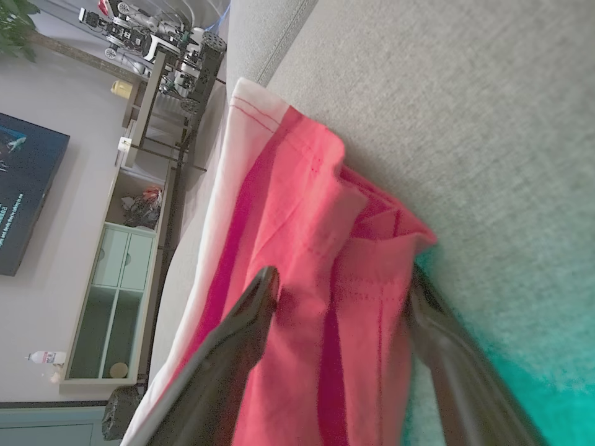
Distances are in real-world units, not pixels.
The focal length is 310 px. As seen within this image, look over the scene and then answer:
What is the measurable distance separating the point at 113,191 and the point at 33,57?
1626 mm

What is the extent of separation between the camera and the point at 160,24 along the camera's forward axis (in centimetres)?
273.4

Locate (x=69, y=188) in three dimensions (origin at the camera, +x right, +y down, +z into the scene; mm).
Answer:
(-1736, -257, 2544)

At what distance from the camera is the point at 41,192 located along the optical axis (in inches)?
93.59

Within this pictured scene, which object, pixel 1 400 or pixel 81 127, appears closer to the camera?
pixel 1 400

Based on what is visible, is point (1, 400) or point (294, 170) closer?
point (294, 170)

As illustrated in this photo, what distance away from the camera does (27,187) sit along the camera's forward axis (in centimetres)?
234.0

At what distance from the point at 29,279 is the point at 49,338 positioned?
0.416 m

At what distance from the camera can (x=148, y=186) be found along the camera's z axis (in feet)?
8.631

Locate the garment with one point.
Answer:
(309, 217)

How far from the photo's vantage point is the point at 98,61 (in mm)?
3152

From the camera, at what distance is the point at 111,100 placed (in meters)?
3.158

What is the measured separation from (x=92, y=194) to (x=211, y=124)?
1.110 m

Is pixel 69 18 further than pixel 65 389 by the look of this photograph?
Yes

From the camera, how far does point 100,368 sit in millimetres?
1821

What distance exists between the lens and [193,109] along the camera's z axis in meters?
2.923

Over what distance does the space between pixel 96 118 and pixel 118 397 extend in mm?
2410

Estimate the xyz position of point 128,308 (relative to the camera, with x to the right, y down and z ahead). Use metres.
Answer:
(-1.075, 0.549, 2.040)
